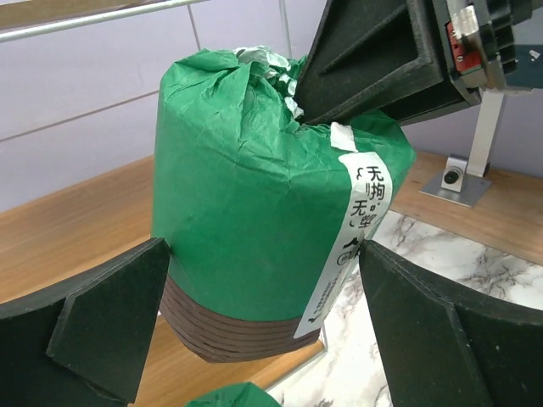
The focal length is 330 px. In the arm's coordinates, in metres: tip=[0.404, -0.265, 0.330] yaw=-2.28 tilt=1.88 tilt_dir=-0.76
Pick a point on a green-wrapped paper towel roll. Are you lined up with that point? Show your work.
Green-wrapped paper towel roll: pixel (268, 201)
Spot straight below the gripper: (259, 249)
Offset right in the picture ≈ 0.010 m
Offset up in the picture ≈ -0.021 m (as if seen from straight overhead; perspective puts the point's pixel above the landing spot)
Picture right, in the arm's axes = (cos(yaw), sin(yaw)) = (cos(-2.28), sin(-2.28)) = (-0.651, -0.759)
Picture up, in the arm's axes = (-sin(yaw), cos(yaw)) = (0.759, -0.651)
Move = offset right × picture right + offset up × picture up = 0.010 × (-0.651, -0.759) + (-0.021) × (0.759, -0.651) = (-0.022, 0.006) m
Target = tip + move = (0.404, -0.265) + (-0.022, 0.006) = (0.382, -0.259) m
Distance to move = √((-0.022)² + 0.006²) = 0.023 m
Lined up (within 0.02 m)? 0.023 ≥ 0.02, so no
